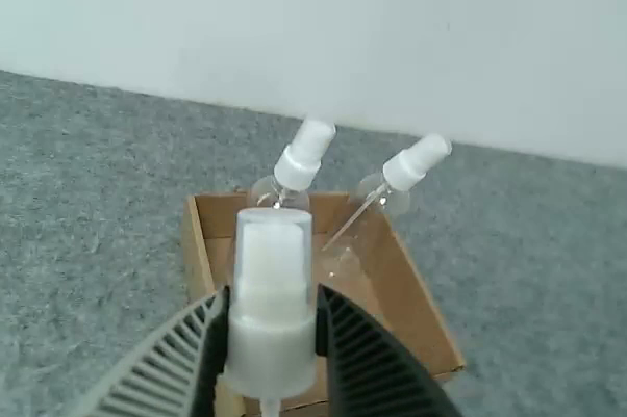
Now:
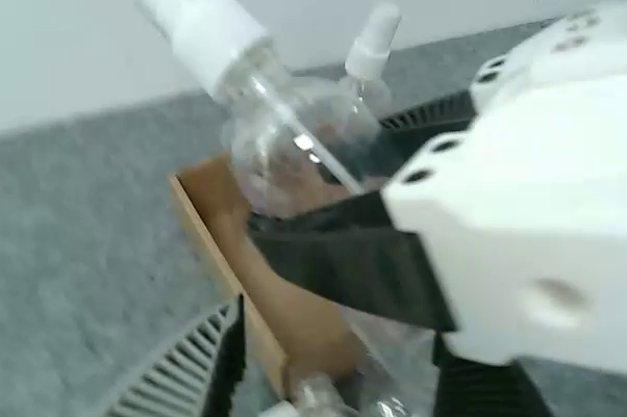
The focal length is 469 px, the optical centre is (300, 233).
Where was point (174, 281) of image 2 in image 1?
[154, 286]
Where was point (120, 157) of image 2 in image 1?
[140, 144]
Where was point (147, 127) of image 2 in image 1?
[174, 123]
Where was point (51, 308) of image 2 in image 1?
[30, 272]
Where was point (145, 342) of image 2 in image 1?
[109, 337]
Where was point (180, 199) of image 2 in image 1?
[191, 218]
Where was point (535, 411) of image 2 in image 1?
on the gripper
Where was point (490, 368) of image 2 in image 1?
on the gripper
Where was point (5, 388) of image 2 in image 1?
out of view
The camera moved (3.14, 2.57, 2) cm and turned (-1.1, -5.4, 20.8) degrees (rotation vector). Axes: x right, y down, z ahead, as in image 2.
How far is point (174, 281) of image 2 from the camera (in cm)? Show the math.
Match in image 1: (154, 286)
Lens distortion: small
Without the rotation = (154, 286) rotated by (1.1, 5.4, -20.8) degrees = (226, 315)
Shift in x = 226 - 174 = 52 px
Pixels from centre = 226 - 300 = -74 px
Depth = (focal length × move right - pixels from centre × move ahead) / shift = (469 × 3.14 - (-74) × 2) / 52 = (1472.66 - (-148)) / 52 = 1620.66 / 52 = 31.2 cm
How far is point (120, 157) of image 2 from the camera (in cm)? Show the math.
Match in image 1: (140, 144)
Lens distortion: small
Without the rotation = (140, 144) rotated by (1.1, 5.4, -20.8) degrees = (165, 191)
Shift in x = 165 - 120 = 45 px
Pixels from centre = 165 - 300 = -135 px
Depth = (focal length × move right - pixels from centre × move ahead) / shift = (469 × 3.14 - (-135) × 2) / 45 = (1472.66 - (-270)) / 45 = 1742.66 / 45 = 38.7 cm
